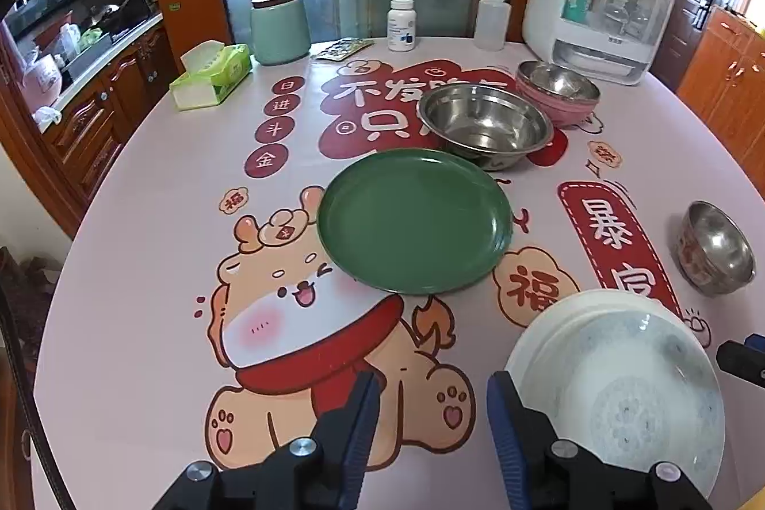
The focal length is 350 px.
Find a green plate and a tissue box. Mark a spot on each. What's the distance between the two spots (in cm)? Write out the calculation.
Green plate: at (406, 220), depth ~ 32.3 cm
Tissue box: at (218, 67), depth ~ 41.3 cm
Gap in the image plane ~ 44.1 cm
Depth gap = 41.3 - 32.3 = 9.0 cm
Straight-line distance = sqrt(gap in the image plane**2 + depth gap**2) = sqrt(44.1**2 + 9.0**2) = 45.0 cm
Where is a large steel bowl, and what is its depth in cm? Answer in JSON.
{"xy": [483, 124], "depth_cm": 40.5}
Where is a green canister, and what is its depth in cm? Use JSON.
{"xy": [279, 15], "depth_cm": 42.9}
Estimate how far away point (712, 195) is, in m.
0.414
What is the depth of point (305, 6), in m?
0.509
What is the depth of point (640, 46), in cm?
47.0
